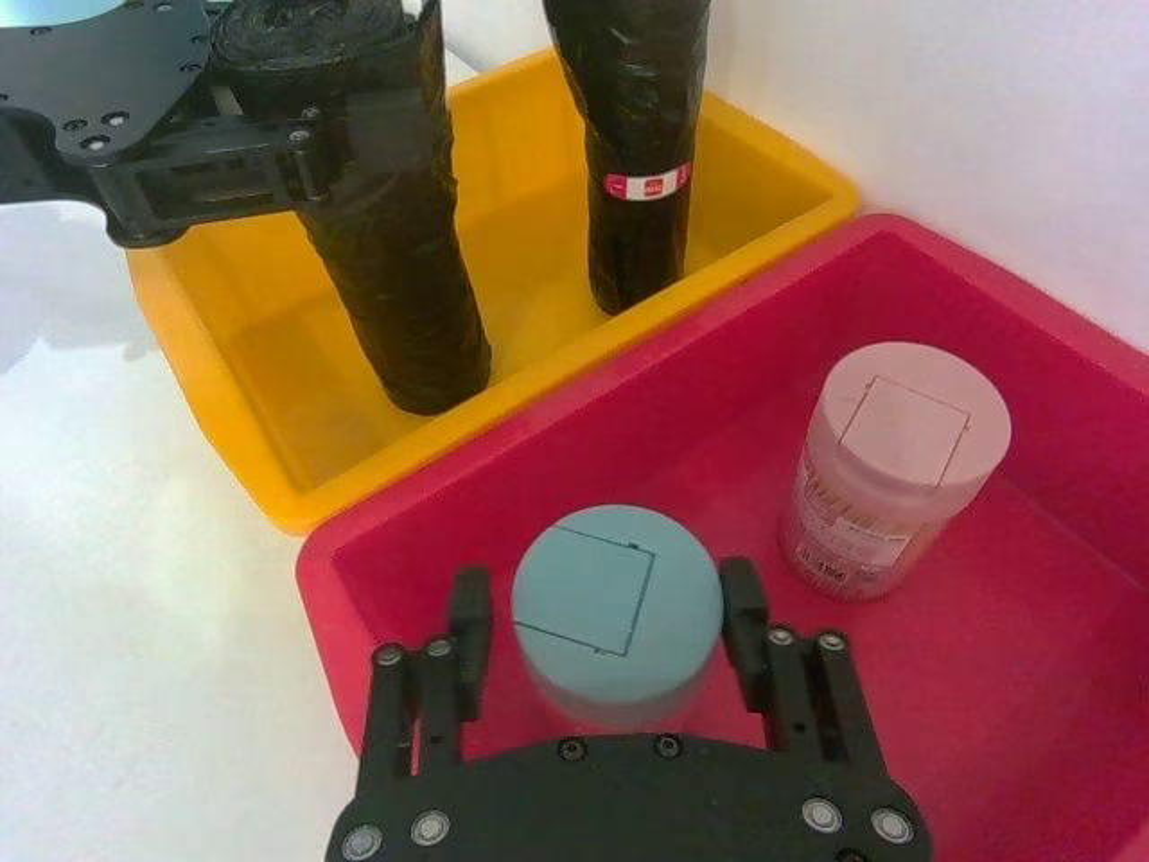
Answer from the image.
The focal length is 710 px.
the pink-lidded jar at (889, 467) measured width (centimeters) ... 5
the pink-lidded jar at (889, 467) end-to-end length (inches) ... 3
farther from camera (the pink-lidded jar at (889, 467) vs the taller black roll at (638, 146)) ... taller black roll
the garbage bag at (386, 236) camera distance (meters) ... 0.21
